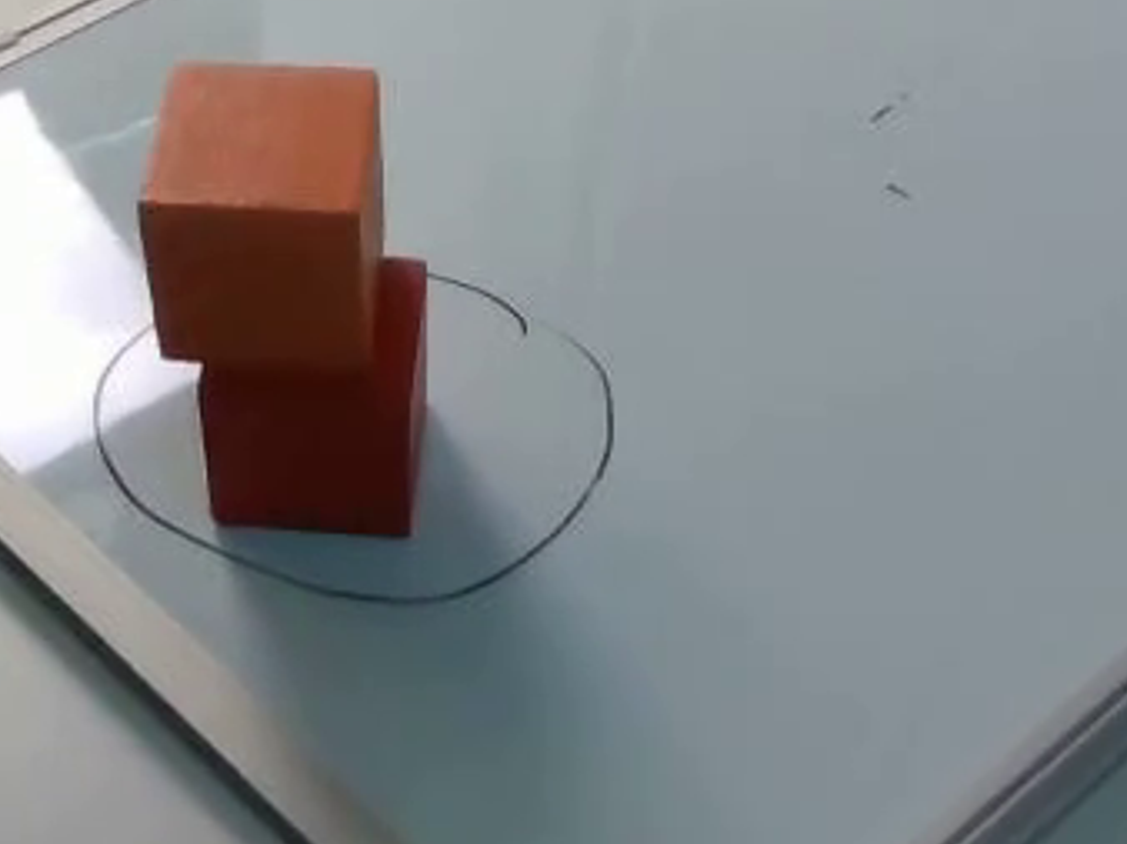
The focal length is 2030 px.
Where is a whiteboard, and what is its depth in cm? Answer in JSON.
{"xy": [868, 55], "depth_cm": 63.3}
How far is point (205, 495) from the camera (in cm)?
51.8
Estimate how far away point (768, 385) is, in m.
0.539
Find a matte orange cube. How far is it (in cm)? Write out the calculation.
Pixel: (261, 205)
Edge pixels: (256, 366), (267, 69)
Size in the image = √((267 - 256)² + (366 - 69)²) = 297 px
Real size ≈ 6.8 cm
Distance = focal length · real size / size in the image = 2030 · 6.8 / 297 = 46.5 cm
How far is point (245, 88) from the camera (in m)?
0.464
